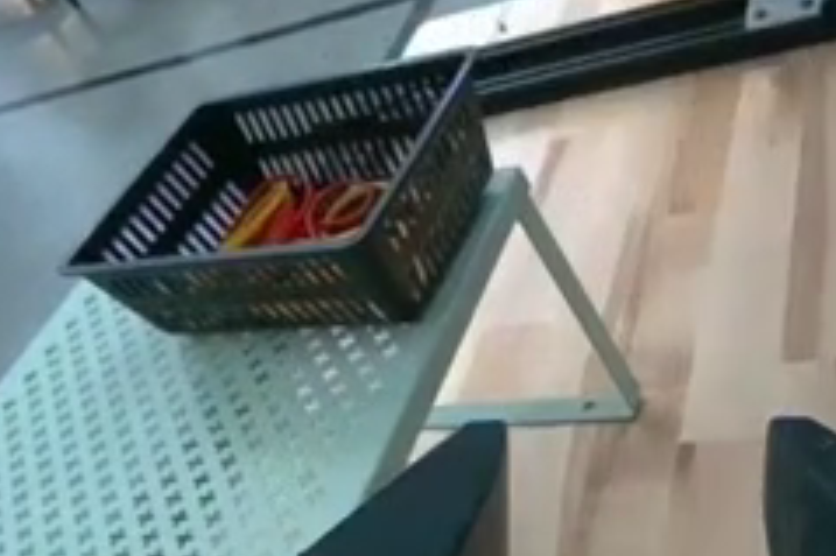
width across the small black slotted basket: 17.4 centimetres
